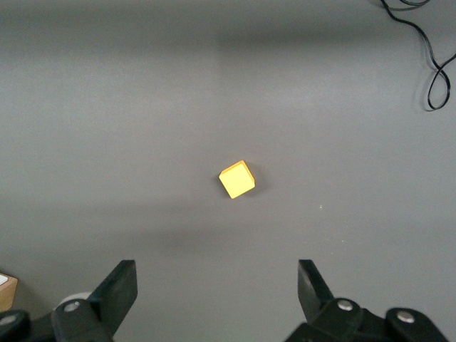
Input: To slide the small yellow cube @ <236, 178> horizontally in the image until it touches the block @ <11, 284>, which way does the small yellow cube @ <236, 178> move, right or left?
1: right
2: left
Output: 2
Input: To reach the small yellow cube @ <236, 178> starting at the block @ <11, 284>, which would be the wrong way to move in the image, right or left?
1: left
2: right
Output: 1
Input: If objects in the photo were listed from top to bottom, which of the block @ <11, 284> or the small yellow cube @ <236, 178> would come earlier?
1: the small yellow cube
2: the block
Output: 1
